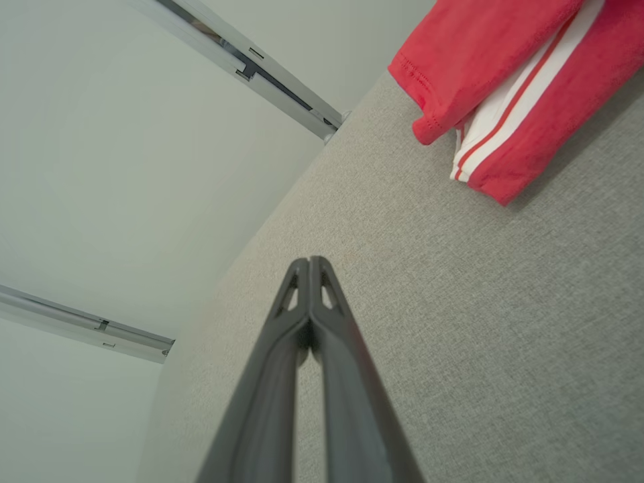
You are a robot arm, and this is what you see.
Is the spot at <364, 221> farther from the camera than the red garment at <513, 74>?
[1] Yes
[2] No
[1] Yes
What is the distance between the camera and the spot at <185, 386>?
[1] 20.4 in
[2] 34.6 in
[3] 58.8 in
[1] 20.4 in
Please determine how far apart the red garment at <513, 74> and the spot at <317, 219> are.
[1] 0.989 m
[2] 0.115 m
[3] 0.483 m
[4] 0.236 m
[4] 0.236 m
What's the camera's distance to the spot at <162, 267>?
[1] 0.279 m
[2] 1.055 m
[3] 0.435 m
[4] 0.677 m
[2] 1.055 m
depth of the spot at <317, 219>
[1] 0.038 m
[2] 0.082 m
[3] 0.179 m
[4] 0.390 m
[4] 0.390 m
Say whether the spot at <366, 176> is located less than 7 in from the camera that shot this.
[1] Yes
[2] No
[2] No
